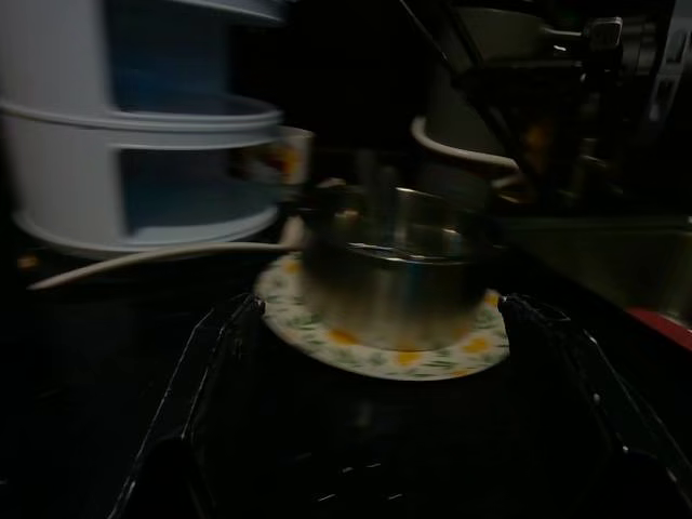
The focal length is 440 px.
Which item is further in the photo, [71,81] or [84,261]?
[84,261]

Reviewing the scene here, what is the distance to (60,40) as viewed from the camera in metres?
0.288

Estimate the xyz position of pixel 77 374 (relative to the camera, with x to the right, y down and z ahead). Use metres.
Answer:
(-0.153, 0.066, 0.244)

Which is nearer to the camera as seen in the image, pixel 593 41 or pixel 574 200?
pixel 593 41

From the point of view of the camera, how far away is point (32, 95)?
307 mm

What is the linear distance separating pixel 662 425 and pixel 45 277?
37.9cm

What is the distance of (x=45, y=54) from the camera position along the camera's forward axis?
0.293 m

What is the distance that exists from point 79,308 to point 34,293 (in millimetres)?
39

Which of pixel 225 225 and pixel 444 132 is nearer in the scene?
pixel 225 225

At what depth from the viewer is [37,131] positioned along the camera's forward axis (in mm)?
317

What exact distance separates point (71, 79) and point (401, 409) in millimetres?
306

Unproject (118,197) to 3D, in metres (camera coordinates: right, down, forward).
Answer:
(-0.179, -0.046, 0.336)

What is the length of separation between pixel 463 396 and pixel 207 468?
0.736ft

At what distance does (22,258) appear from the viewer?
343mm

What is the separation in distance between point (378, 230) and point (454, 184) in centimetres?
25.2

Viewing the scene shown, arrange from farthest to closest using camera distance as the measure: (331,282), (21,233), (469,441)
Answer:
(21,233), (331,282), (469,441)

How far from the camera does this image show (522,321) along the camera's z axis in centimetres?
9.7

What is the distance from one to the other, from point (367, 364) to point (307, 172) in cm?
33.2

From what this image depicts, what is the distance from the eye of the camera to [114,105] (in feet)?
1.017

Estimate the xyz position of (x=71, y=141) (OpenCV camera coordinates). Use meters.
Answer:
(-0.201, -0.084, 0.314)

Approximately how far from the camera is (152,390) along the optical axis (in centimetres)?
6.9

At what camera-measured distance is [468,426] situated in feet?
0.799

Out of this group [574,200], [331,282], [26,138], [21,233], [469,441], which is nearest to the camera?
[469,441]
